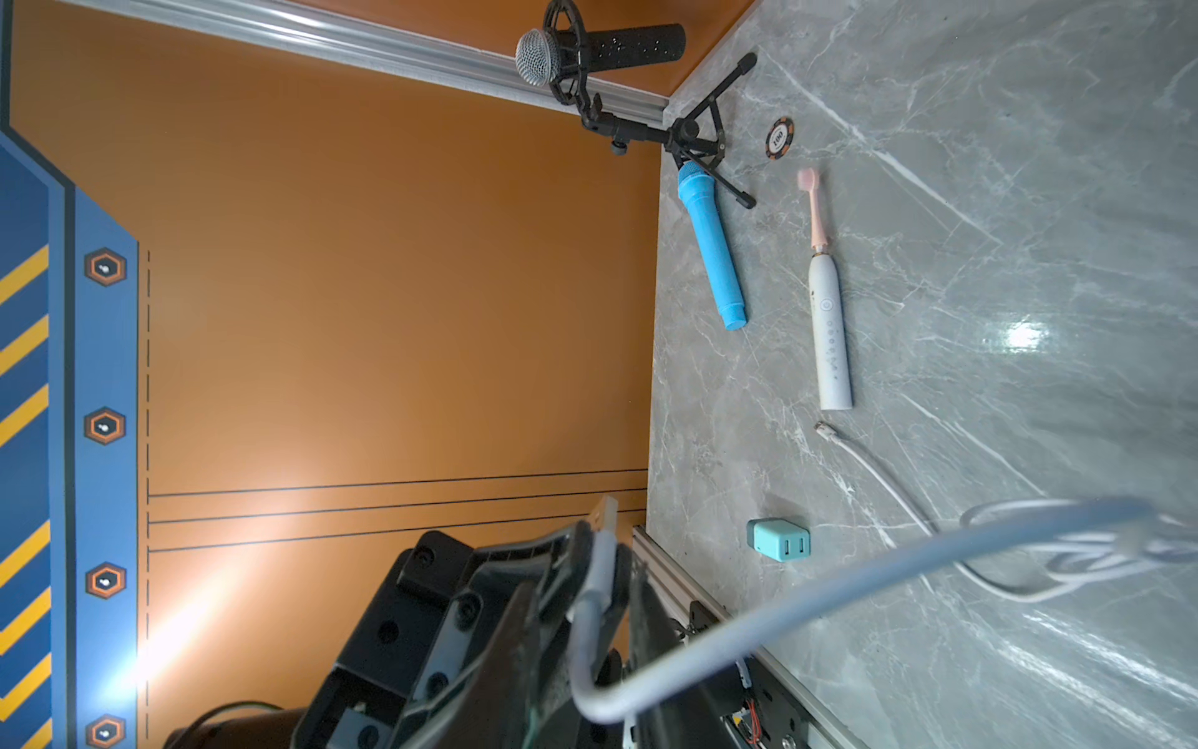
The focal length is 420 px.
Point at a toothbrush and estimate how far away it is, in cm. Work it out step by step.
Location: (821, 274)
Edge pixels: (810, 168), (836, 409)
Size in pixels = √((836 - 810)² + (409 - 168)²) = 242 px
Real size ≈ 21.5 cm
Distance from the camera = focal length × real size / size in pixels = 420 × 21.5 / 242 = 37.3 cm
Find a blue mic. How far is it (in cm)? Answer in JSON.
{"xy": [696, 185], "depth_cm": 55.7}
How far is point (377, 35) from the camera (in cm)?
61.8
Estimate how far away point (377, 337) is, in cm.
66.0
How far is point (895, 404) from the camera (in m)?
0.339
